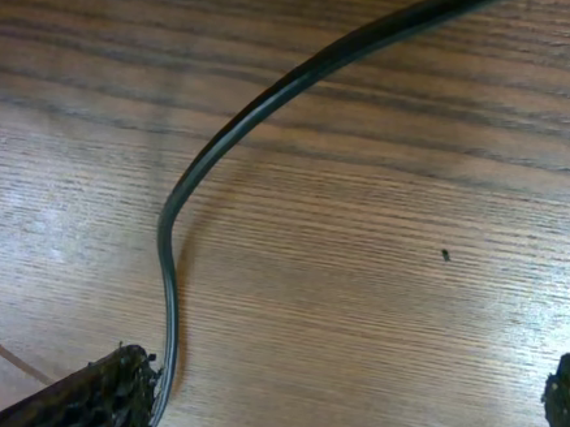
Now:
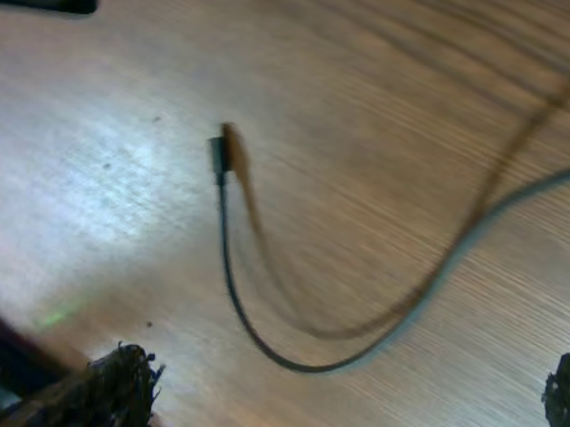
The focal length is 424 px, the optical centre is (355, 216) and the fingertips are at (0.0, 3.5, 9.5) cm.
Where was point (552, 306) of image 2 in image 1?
[296, 319]
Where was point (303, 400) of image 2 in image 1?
out of view
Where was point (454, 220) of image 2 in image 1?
[154, 264]
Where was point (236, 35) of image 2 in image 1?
out of view
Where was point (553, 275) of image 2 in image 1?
[277, 288]
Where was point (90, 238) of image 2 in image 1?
out of view
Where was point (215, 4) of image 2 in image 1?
out of view
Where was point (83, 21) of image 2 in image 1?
out of view
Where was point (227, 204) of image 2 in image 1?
out of view
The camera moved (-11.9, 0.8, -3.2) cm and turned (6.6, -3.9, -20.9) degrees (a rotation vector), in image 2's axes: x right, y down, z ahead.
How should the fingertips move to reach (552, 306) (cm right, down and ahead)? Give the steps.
In image 1: (296, 319)
Lens distortion: small
Without the rotation = (296, 319) rotated by (-6.6, 3.9, 20.9) degrees = (281, 346)
Parallax in x = 281 - 552 = -271 px
Pixels from centre = 281 - 355 = -74 px
Depth = (focal length * move right - pixels from centre * move ahead) / parallax = (424 * (-11.9) - (-74) * (-3.2)) / (-271) = (-5045.6 - 236.8) / (-271) = -5282.4 / (-271) = 19.5 cm
Right of the camera = (x - centre x) * depth / focal length = (552 - 355) * 19.5 / 424 = 9.1 cm
Down from the camera = (y - centre y) * depth / focal length = (306 - 216) * 19.5 / 424 = 4.1 cm
Offset = (right, down, depth) - fingertips = (9.1, 4.1, 19.5) - (0.0, 3.5, 9.5) = (9.1, 0.6, 10.0) cm
Between the fingers? no
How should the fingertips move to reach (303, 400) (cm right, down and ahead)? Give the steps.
In image 1: out of view, so can't triangulate
Depth ≈ 25.8 cm
Right of the camera = (x - centre x) * depth / focal length = (303 - 355) * 25.8 / 424 = -3.2 cm
Down from the camera = (y - centre y) * depth / focal length = (400 - 216) * 25.8 / 424 = 11.2 cm
Offset = (right, down, depth) - fingertips = (-3.2, 11.2, 25.8) - (0.0, 3.5, 9.5) = (-3.2, 7.7, 16.3) cm
Between the fingers? no
